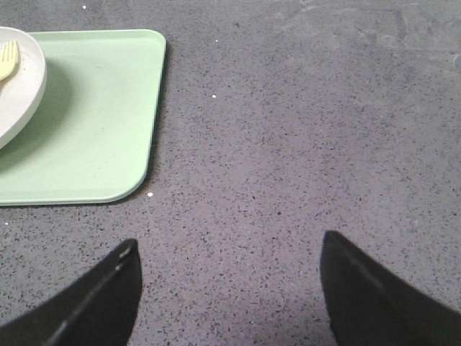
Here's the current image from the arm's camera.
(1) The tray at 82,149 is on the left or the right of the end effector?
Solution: left
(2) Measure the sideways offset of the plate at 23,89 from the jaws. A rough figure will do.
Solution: left 0.24m
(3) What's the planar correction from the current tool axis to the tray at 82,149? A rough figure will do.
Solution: left 0.15m, down 0.04m
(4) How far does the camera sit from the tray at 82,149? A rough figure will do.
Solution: 0.36m
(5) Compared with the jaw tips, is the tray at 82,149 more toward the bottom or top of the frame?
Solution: top
